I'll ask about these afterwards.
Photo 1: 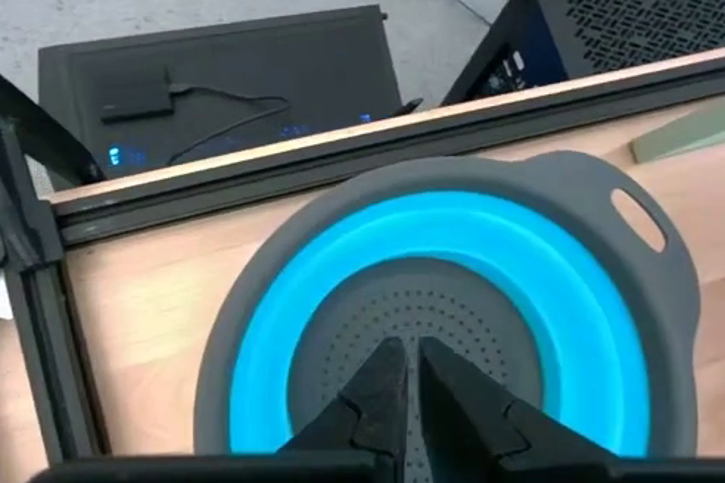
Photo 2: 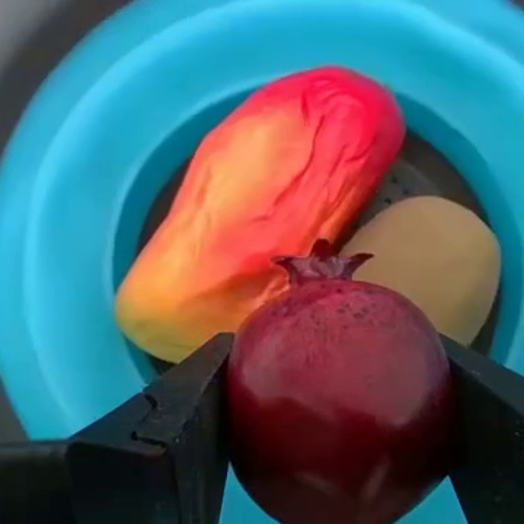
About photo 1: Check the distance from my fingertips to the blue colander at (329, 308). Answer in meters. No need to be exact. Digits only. 0.14
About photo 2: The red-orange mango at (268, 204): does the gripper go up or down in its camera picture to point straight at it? up
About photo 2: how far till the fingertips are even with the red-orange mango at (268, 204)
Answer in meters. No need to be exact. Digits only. 0.04
